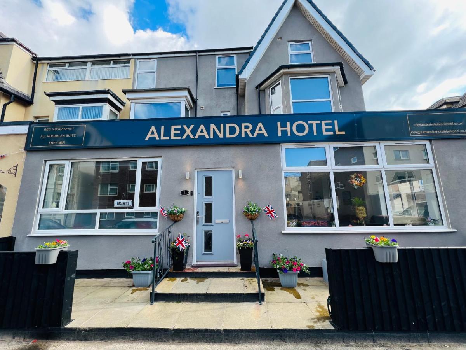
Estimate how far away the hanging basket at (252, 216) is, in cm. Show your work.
Edge pixels: (244, 215), (259, 215)
Physical size ≈ 38.4 cm
Size in the image = 259 − 244 = 15 px
Focal length ≈ 210 px
Distance from the camera = focal length × physical size ÷ size in the image = 210 × 38.4 ÷ 15 = 537.6 cm
